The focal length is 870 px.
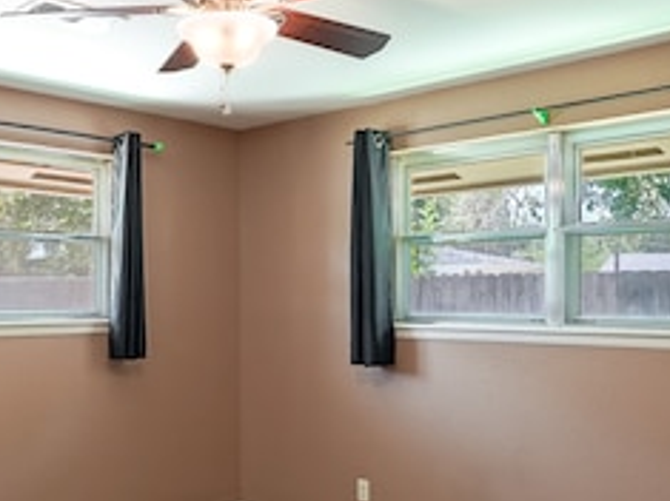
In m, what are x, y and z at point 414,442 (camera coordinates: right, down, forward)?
(0.40, 1.01, 4.56)

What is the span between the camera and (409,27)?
3.60 meters

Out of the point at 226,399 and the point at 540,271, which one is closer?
the point at 540,271

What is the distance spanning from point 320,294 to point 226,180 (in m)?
0.97

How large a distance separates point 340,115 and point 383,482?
2.04 m

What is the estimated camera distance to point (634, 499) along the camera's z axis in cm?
385

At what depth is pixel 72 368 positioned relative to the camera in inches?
178

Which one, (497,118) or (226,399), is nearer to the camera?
(497,118)

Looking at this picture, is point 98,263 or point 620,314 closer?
point 620,314

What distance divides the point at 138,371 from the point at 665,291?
2735 mm

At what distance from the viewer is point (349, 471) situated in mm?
4839

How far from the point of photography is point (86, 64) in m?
3.93

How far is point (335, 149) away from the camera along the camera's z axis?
499 cm

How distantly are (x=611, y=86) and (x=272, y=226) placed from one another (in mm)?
2086

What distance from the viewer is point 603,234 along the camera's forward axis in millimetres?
4102

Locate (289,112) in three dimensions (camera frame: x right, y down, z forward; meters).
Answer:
(-0.28, -0.78, 5.04)

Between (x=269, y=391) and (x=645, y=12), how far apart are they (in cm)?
291

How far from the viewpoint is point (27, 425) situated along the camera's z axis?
169 inches

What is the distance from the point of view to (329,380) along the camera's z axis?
16.3ft

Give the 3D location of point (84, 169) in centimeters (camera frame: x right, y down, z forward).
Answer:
(-140, -45, 472)

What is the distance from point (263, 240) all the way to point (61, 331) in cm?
139
